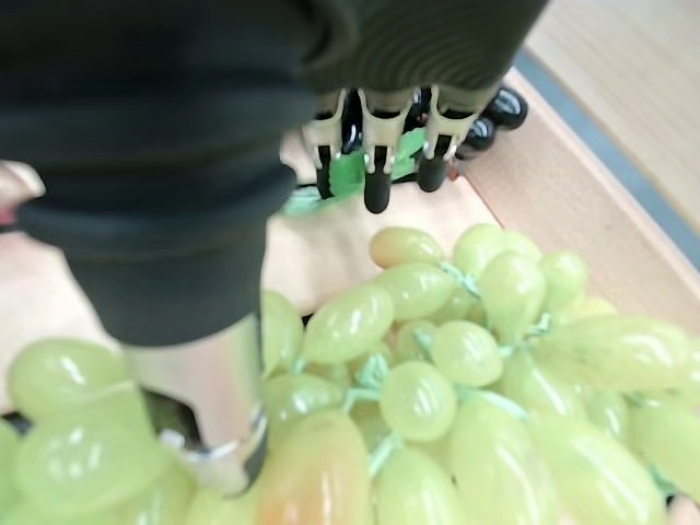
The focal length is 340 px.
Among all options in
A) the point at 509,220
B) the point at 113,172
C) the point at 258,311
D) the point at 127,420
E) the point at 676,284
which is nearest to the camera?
the point at 113,172

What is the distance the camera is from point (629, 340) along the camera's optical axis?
0.10m

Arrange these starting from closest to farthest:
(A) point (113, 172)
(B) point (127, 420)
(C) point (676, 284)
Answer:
1. (A) point (113, 172)
2. (B) point (127, 420)
3. (C) point (676, 284)

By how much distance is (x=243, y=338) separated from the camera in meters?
0.06

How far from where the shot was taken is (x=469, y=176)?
24.5cm

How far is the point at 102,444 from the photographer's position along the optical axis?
8.6 cm

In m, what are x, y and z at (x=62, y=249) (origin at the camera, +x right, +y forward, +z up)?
(-0.036, 0.046, 0.004)

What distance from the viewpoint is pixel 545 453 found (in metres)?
0.09

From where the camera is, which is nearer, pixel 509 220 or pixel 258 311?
pixel 258 311

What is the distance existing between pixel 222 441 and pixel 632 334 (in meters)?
0.12

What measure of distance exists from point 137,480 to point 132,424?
0.044ft

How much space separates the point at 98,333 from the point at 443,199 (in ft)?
0.68

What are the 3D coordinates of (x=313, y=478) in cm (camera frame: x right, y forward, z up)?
(-0.5, 8.2, -4.7)

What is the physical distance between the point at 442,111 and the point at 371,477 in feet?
0.39

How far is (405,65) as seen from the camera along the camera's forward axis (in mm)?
68

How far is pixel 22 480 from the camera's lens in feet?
0.27

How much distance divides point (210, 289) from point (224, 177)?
0.055 feet

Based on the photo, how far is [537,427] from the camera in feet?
0.32

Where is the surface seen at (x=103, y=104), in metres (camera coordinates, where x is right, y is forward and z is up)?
(-0.026, 0.039, 0.020)

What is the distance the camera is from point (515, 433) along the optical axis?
0.306 feet

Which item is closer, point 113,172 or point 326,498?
point 113,172

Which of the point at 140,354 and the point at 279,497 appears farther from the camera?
the point at 279,497

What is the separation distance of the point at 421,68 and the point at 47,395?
12.8cm
